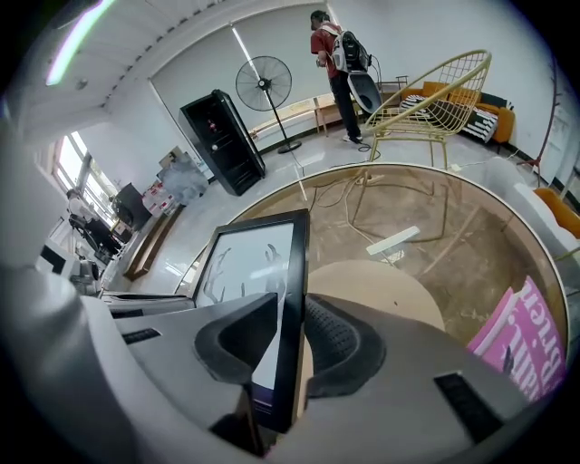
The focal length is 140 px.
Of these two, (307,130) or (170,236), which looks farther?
(307,130)

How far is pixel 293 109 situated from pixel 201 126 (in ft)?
6.000

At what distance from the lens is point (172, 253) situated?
1.280 m

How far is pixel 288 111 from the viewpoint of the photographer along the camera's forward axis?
2.072 m

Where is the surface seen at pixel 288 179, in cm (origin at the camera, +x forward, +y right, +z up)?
(128.6, -2.5, 45.1)

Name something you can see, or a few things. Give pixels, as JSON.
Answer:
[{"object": "pink magazine", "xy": [526, 337]}]

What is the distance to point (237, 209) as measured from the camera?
1.273 m

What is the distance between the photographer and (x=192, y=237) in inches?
51.05

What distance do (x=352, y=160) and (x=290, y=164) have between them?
722mm

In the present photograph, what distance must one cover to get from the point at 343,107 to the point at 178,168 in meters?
2.566

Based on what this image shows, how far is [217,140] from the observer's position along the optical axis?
1.144m

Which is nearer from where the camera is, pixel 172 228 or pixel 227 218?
pixel 227 218

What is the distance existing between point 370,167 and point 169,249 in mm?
2112

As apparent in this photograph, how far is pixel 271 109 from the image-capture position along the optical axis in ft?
5.252

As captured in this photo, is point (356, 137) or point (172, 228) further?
point (172, 228)

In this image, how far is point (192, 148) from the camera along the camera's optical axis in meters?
2.113

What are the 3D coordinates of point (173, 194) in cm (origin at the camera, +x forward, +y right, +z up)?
(200.9, -215.5, 58.3)

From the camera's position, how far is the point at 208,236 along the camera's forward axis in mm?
1181
